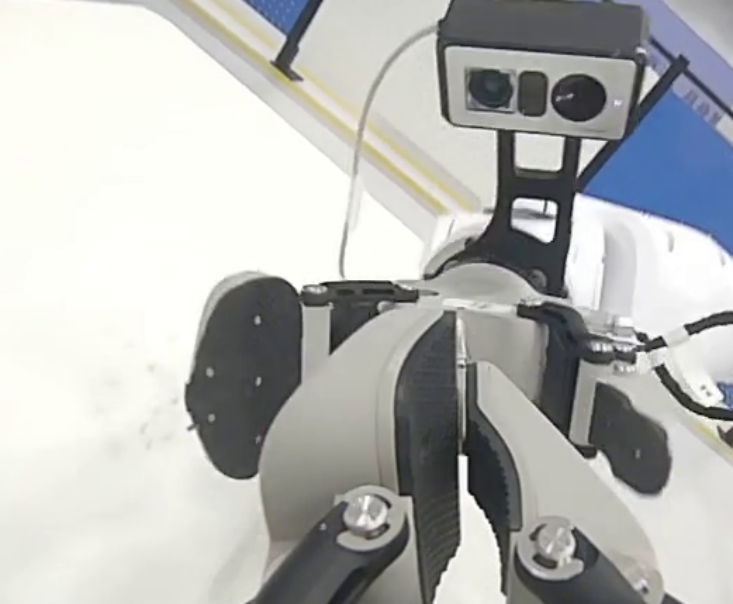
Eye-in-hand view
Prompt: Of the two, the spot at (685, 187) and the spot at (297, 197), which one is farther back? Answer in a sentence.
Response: That's the spot at (685, 187).

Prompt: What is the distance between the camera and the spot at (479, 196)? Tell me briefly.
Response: Roughly 11.5 feet from the viewpoint.

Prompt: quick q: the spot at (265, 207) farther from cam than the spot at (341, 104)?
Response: nope

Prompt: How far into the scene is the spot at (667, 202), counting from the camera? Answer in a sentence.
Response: The camera is 10.4 feet from the spot at (667, 202).

